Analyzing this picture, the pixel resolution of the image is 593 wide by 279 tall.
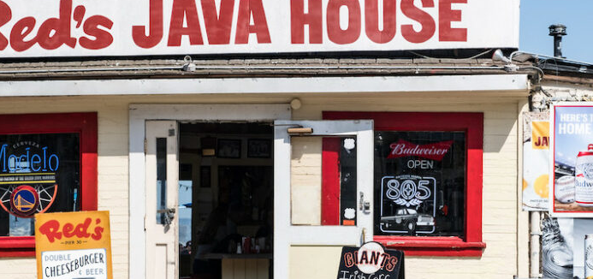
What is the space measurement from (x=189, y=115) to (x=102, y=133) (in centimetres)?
100

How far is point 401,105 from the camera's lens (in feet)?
33.6

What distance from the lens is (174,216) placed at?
10404 millimetres

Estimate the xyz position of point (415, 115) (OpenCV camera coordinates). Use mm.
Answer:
(1267, -260, 10248)

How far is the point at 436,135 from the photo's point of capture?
10339 mm

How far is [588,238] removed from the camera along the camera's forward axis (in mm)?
10130

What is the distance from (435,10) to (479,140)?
1.47 m

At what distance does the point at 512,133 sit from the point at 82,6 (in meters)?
4.90

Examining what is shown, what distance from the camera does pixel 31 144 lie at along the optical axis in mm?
10738

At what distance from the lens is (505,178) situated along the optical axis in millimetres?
10188

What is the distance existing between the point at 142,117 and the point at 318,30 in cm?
213

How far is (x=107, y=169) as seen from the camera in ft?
34.5

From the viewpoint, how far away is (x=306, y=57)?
10593mm

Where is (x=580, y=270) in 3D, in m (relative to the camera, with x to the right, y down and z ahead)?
(3.01, 1.38, 10.12)

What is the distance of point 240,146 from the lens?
1410 centimetres

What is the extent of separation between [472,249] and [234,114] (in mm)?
2910

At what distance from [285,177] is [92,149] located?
213cm

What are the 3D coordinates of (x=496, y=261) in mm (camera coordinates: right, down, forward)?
(2120, 1290, 10133)
